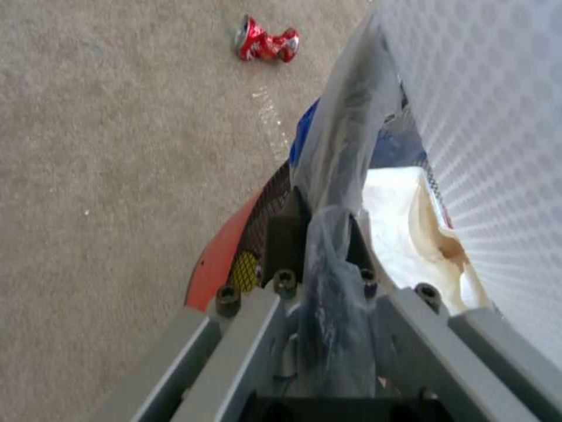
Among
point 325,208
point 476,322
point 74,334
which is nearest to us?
point 476,322

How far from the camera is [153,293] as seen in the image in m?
0.37

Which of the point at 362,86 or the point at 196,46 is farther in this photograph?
the point at 196,46

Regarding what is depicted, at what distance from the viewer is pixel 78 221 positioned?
1.158ft

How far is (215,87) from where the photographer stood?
1.690 feet

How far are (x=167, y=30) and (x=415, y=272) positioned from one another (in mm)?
504

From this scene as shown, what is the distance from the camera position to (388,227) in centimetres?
18.0

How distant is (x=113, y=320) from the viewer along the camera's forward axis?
34.1cm

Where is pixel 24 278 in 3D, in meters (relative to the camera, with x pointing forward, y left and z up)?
(0.313, 0.282, -0.058)

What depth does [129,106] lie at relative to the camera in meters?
0.43

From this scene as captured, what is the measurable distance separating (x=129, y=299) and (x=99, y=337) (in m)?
0.04

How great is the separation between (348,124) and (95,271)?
0.35 m

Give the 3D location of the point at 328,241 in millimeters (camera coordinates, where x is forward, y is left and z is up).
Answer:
(99, -17, -8)

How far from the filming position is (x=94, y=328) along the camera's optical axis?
330 mm

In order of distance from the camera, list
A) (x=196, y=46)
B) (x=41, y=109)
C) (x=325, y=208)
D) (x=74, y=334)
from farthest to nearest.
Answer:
(x=196, y=46) > (x=41, y=109) > (x=74, y=334) > (x=325, y=208)

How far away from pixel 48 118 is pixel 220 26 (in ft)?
1.07

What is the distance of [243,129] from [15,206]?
0.32 meters

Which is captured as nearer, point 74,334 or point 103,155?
point 74,334

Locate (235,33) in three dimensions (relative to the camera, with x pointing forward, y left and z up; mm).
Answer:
(579, 89, 268)

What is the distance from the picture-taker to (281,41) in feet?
1.87

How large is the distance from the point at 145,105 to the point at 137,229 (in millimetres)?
153

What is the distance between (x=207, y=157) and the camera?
1.529ft
